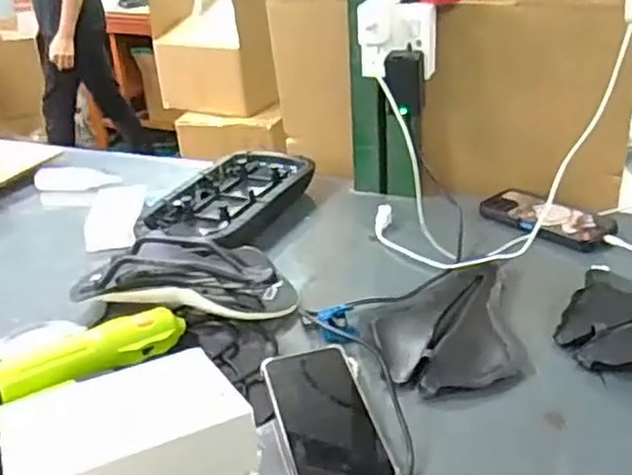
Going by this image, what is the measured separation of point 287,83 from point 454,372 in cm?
57.9

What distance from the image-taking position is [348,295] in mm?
984

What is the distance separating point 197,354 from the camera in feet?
1.80

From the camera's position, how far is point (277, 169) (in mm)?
1033

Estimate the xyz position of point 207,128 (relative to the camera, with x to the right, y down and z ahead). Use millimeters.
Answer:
(-339, -338, 2202)

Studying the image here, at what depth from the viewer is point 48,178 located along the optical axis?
1110mm

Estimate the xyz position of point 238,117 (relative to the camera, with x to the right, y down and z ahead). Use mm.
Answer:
(-239, -371, 2181)

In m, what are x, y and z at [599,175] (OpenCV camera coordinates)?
(0.416, -0.091, 1.005)

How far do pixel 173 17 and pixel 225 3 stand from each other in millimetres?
165

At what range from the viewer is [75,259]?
34.77 inches

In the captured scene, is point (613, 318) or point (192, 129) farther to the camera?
point (192, 129)

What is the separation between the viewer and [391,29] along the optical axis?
2.831 feet

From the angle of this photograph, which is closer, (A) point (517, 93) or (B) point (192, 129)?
(A) point (517, 93)

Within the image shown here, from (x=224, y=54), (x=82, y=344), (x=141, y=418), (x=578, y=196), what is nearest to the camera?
(x=141, y=418)

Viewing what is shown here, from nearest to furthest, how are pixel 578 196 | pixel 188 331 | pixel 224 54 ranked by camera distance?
1. pixel 188 331
2. pixel 578 196
3. pixel 224 54

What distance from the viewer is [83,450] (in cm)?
46.7

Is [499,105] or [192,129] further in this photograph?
[192,129]

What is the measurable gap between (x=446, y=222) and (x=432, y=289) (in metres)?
0.15

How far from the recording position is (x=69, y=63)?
2748 mm

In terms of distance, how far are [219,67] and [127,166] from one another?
1.02 meters

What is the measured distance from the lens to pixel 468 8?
35.23 inches

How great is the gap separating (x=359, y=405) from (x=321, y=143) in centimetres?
54.3

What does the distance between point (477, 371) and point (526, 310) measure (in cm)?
13.7
